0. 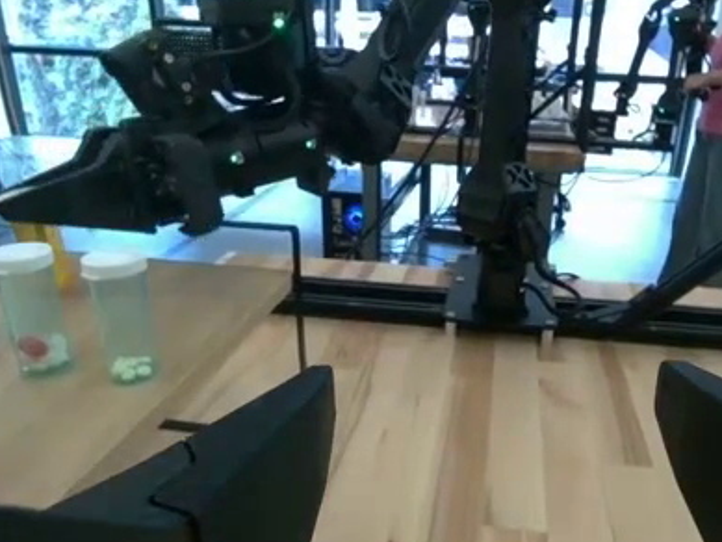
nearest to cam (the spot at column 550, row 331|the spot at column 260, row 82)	The spot at column 260, row 82.
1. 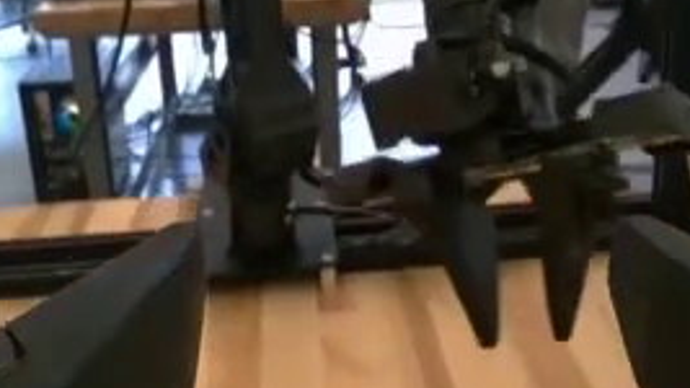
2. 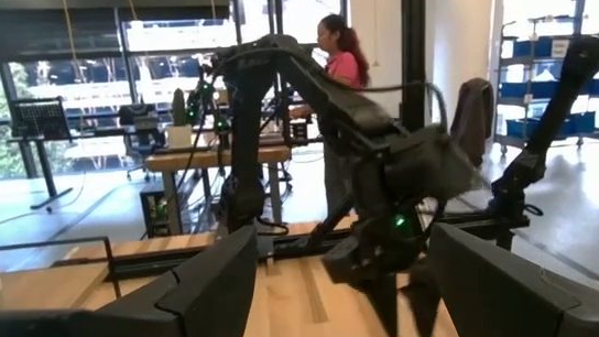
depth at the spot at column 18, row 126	132.9 inches.
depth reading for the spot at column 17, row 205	137.8 inches.
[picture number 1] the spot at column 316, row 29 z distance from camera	76.2 inches.
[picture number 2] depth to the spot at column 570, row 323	2.1 inches.
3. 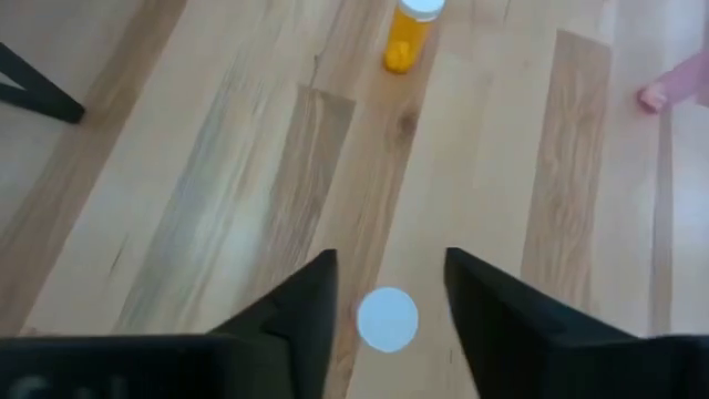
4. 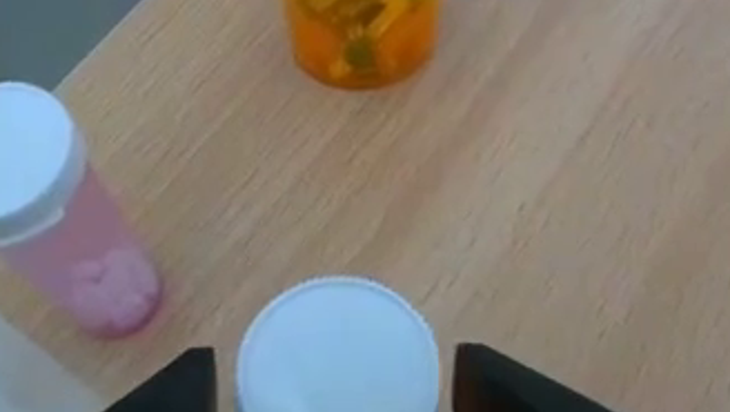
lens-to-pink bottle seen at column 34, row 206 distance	4.1 inches.
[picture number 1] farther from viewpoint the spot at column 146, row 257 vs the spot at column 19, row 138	The spot at column 19, row 138.
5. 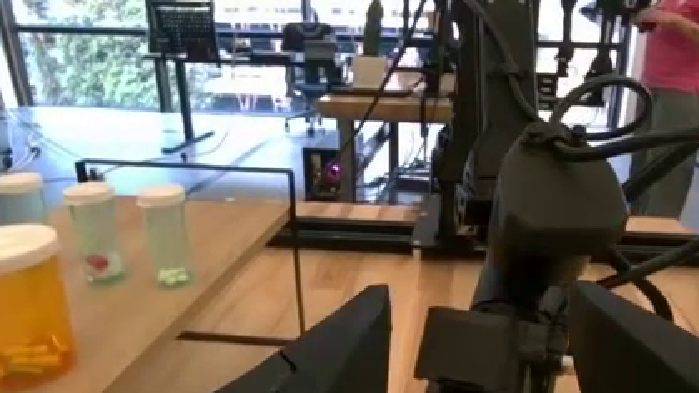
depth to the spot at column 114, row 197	14.1 inches.
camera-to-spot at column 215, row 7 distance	150.2 inches.
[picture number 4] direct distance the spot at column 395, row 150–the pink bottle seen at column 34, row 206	3.7 inches.
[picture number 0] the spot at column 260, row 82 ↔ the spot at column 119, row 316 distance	7.9 inches.
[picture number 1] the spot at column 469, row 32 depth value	14.9 inches.
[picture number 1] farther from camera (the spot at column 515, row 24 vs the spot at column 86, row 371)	The spot at column 515, row 24.
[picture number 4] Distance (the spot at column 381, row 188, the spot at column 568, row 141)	1.8 inches.
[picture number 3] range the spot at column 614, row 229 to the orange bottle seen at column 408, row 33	7.7 inches.
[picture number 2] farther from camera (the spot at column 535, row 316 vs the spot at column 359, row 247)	The spot at column 359, row 247.
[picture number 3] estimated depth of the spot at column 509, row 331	2.7 inches.
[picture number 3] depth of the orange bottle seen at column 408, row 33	8.7 inches.
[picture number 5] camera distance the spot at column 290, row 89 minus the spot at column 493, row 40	135.4 inches.
